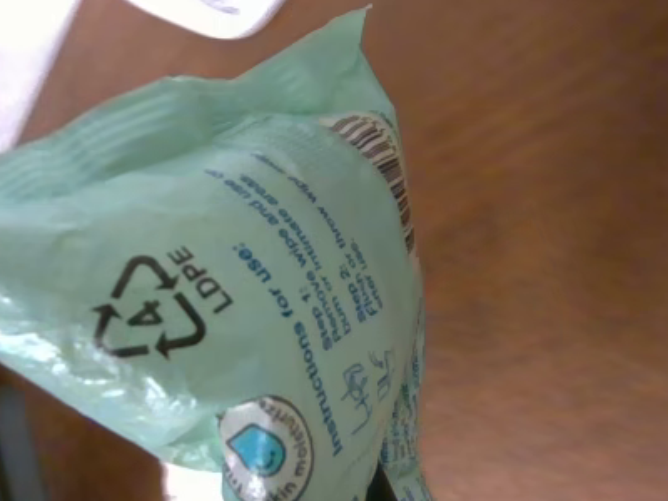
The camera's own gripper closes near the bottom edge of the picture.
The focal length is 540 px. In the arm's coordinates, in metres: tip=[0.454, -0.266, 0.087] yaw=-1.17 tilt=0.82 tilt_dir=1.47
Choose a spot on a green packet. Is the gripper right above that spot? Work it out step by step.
Green packet: pixel (164, 256)
Going straight down, the gripper lands at: (520, 388)
Error right in the image ≈ 0.005 m (as if seen from straight overhead; perspective puts the point's pixel left of the landing spot)
Error up in the image ≈ 0.041 m
Image right, in the arm's axes = (cos(yaw), sin(yaw)) = (cos(-1.17), sin(-1.17)) = (0.390, -0.921)
Image up, in the arm's axes = (-sin(yaw), cos(yaw)) = (0.921, 0.390)
Move = error right × image right + error up × image up = 0.005 × (0.390, -0.921) + 0.041 × (0.921, 0.390) = (0.040, 0.011) m
New position = tip + move = (0.454, -0.266) + (0.040, 0.011) = (0.494, -0.255) m
Length of the move = √(0.040² + 0.011²) = 0.041 m
Lined up (within 0.02 m)? 0.041 ≥ 0.02, so no
